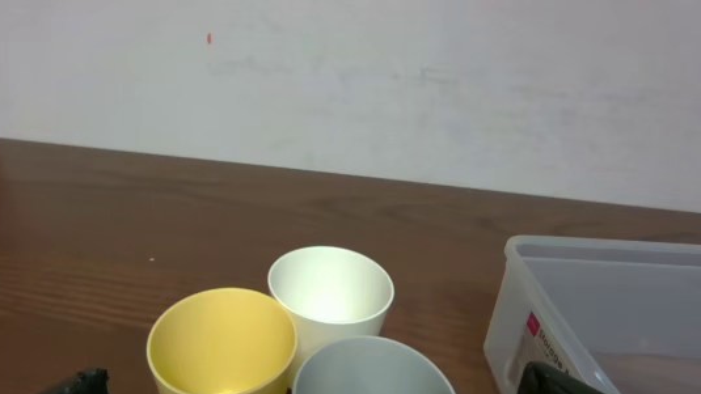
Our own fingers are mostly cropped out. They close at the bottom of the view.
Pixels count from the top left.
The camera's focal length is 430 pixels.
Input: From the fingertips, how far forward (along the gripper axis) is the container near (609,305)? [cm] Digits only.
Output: 18.3
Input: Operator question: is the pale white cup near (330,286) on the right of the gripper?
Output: yes
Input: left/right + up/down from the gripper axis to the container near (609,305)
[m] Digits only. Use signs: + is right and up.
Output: (0.221, -0.108)
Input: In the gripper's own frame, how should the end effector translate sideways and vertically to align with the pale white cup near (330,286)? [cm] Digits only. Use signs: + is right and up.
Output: (1.8, -9.3)
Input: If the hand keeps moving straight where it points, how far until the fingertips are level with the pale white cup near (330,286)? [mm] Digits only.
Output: 186
